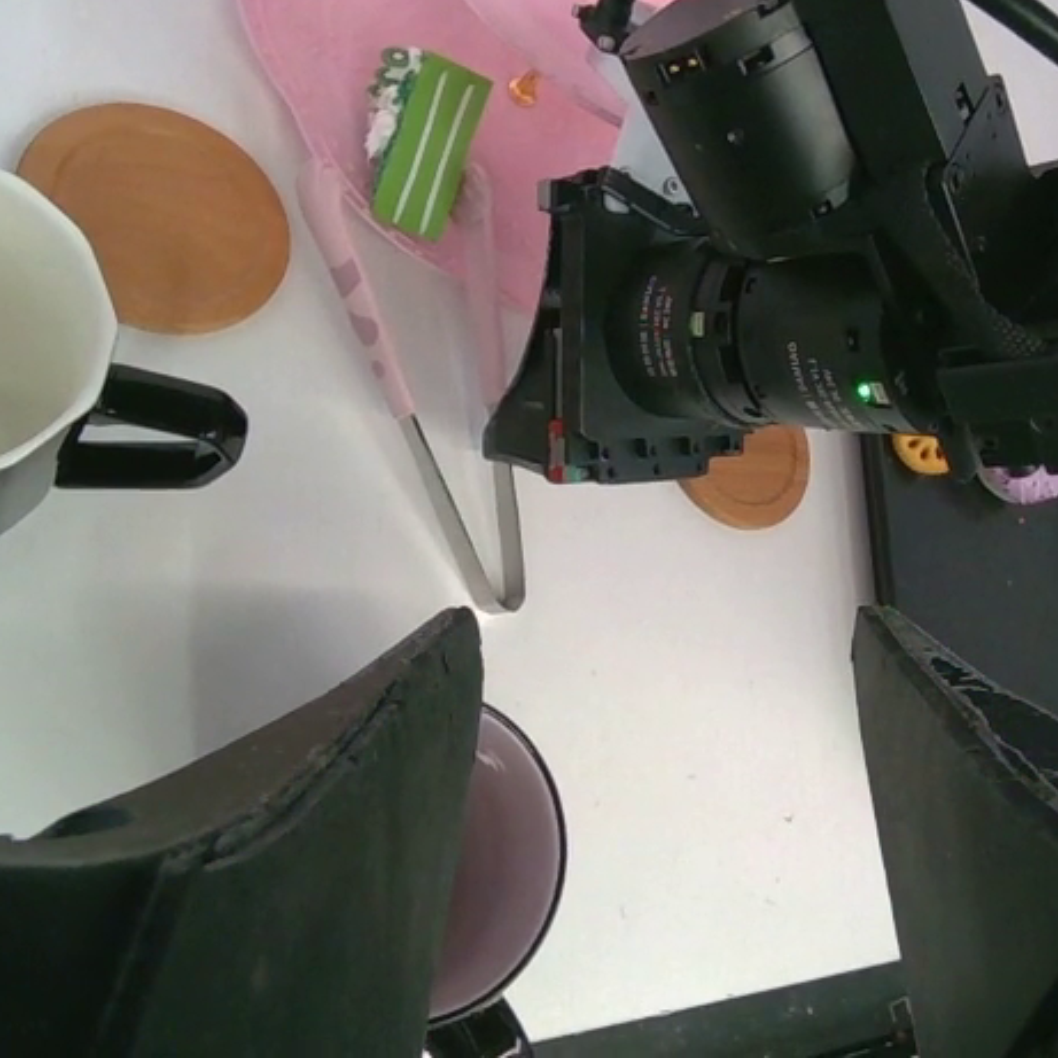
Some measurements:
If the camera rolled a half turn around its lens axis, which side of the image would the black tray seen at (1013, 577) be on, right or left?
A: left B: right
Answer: A
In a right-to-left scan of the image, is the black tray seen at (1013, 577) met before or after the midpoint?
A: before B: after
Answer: A
